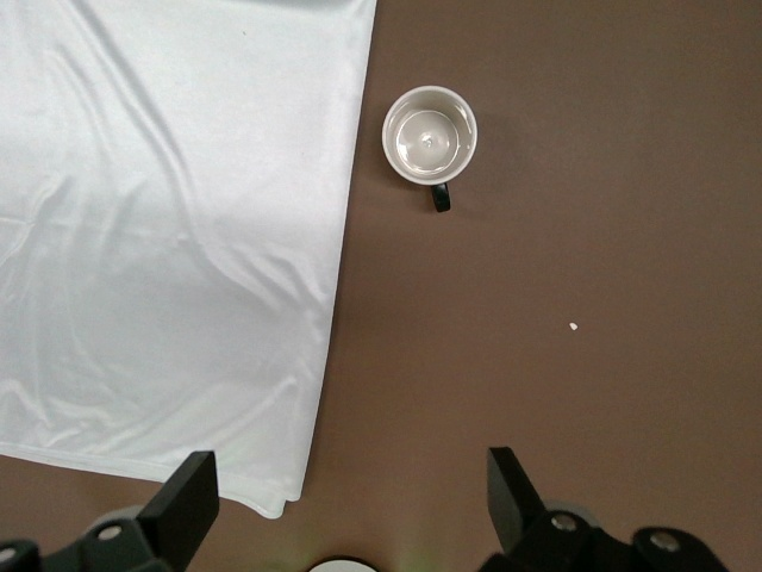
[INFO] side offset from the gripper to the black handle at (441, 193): 8.1 centimetres right
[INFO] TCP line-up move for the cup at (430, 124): 6.8 centimetres right / 20.4 centimetres up
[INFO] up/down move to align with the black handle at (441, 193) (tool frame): 12.5 centimetres up
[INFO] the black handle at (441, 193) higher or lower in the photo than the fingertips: higher
